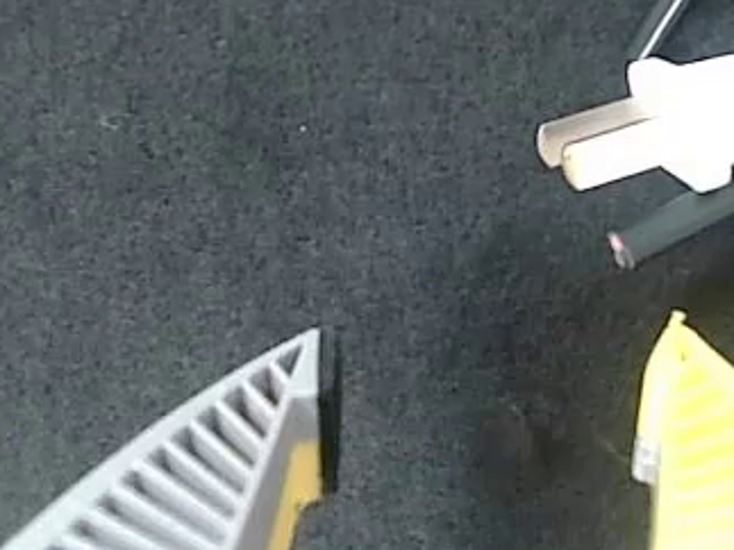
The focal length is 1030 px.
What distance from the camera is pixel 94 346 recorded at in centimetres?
16.0

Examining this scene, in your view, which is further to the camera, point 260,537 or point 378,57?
point 378,57

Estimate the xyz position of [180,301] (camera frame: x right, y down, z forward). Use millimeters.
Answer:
(-28, 4, 157)

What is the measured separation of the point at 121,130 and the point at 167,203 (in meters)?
0.014

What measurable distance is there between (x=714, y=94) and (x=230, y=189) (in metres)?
0.071

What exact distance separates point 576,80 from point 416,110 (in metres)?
0.023

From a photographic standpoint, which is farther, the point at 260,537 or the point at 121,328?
the point at 121,328

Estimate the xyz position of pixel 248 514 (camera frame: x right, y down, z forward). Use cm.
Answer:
(-1.1, 2.2, 9.9)

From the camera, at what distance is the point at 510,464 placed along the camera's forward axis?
0.487 ft

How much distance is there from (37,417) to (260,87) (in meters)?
0.061

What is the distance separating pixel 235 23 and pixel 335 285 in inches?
1.69

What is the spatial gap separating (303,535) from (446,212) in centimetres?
5.1

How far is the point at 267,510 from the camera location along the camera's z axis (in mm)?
103

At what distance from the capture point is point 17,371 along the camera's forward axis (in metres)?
0.162

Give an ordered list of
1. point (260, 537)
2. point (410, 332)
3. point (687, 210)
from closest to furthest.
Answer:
1. point (260, 537)
2. point (687, 210)
3. point (410, 332)

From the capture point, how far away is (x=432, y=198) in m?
0.151

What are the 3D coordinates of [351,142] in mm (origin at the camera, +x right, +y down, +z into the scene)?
(-2, -20, 153)

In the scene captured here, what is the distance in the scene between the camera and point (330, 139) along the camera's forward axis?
0.153 metres

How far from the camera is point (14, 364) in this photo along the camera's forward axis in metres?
0.162

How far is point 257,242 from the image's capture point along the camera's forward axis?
0.509ft

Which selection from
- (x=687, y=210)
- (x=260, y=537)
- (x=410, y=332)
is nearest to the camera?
(x=260, y=537)

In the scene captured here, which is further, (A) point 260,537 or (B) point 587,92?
(B) point 587,92

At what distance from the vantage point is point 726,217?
143mm
